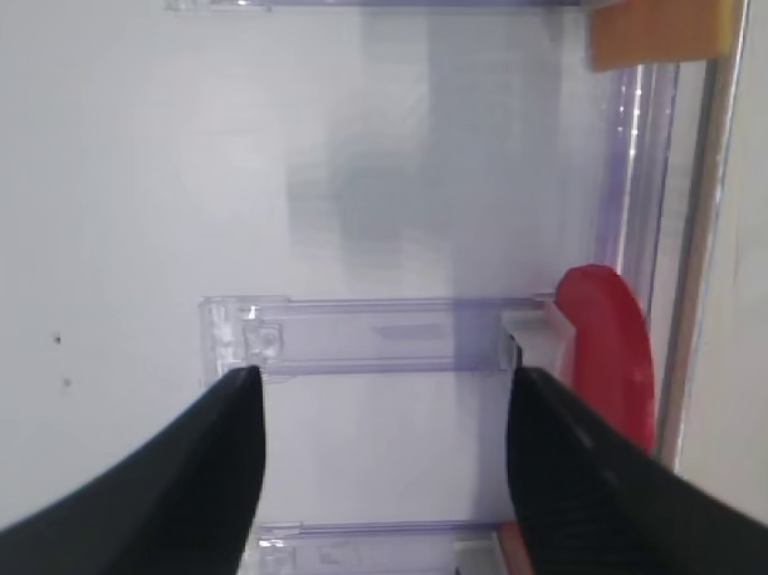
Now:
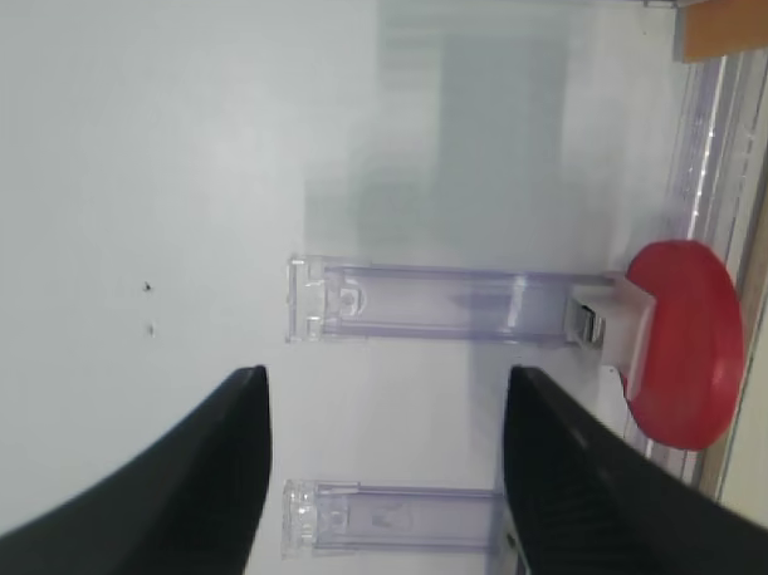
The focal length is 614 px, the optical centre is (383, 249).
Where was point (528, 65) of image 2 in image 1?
[432, 85]
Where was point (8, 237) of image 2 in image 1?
out of view
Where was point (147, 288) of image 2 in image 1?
[58, 339]
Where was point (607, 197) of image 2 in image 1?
[530, 217]
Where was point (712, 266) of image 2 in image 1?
[621, 299]
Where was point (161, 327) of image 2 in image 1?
[76, 380]
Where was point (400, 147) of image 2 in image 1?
[305, 179]
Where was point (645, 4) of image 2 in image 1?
[549, 10]
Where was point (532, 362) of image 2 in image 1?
[468, 390]
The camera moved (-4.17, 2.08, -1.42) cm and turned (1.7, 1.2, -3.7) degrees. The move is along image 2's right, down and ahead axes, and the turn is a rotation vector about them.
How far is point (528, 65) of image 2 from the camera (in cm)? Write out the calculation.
Match in image 1: (432, 85)
Lens distortion: small
Corrected for the turn = (432, 85) rotated by (-1.7, -1.2, 3.7) degrees = (429, 108)
Shift in x = 429 - 528 = -99 px
Pixels from centre = 429 - 383 = 46 px
Depth = (focal length · move right - pixels from centre · move ahead) / shift = (614 · (-4.17) - 46 · (-1.42)) / (-99) = (-2560.38 - (-65.32)) / (-99) = -2495.06 / (-99) = 25.2 cm
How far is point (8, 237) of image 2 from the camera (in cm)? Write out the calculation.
Match in image 1: out of view, so can't triangulate
Estimated depth ≈ 26.6 cm
